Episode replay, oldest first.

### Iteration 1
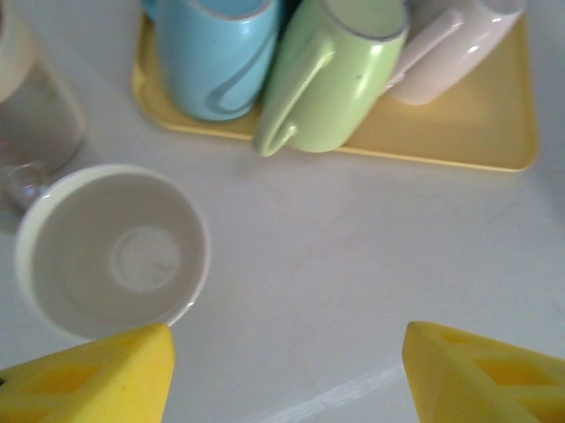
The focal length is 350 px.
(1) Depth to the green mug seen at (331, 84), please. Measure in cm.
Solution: 21.2 cm.

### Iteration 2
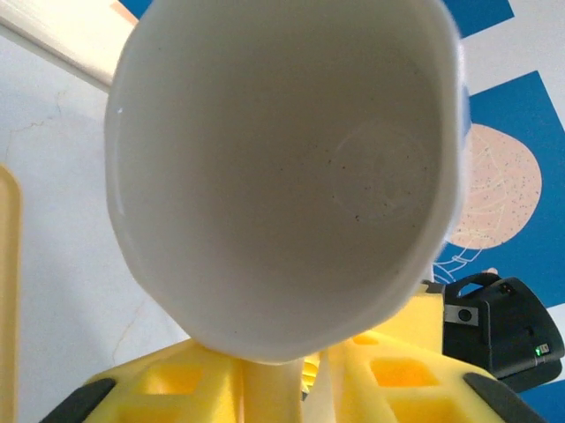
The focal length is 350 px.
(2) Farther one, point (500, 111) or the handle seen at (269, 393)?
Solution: Point (500, 111).
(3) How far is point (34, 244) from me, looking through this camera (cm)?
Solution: 36.5 cm.
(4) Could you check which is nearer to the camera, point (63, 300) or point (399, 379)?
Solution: Point (399, 379).
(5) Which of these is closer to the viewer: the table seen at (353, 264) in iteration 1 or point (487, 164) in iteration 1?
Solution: The table seen at (353, 264) in iteration 1.

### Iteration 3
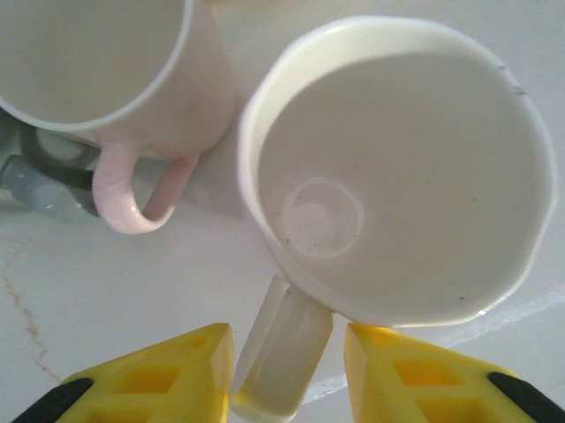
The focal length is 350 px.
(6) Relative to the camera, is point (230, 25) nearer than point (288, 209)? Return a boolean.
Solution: False

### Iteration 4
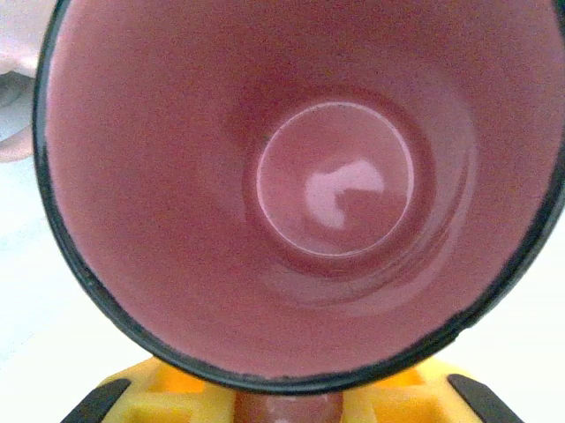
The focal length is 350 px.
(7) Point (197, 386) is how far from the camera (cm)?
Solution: 6.2 cm.
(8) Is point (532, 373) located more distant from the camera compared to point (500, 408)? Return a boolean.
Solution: True
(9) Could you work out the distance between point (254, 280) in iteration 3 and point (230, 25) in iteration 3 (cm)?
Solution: 15.7 cm.
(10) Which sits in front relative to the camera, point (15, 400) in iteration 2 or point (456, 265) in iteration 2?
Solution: Point (15, 400) in iteration 2.
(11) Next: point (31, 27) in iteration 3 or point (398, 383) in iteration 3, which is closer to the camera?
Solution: Point (398, 383) in iteration 3.
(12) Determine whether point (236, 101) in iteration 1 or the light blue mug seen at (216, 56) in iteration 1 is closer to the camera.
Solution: The light blue mug seen at (216, 56) in iteration 1.
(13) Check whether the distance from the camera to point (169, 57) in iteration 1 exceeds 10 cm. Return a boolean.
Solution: True
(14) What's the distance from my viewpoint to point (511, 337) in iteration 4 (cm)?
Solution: 17.8 cm.
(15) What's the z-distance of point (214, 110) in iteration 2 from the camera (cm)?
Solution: 9.2 cm.
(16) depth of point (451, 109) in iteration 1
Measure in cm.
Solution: 33.9 cm.
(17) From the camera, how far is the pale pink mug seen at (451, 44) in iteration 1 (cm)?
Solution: 25.4 cm.
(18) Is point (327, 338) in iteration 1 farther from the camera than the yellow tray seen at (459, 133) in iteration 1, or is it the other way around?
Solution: The yellow tray seen at (459, 133) in iteration 1.
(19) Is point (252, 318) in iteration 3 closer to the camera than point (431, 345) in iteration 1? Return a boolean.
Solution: False
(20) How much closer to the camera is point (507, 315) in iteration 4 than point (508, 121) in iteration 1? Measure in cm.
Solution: 17.7 cm.
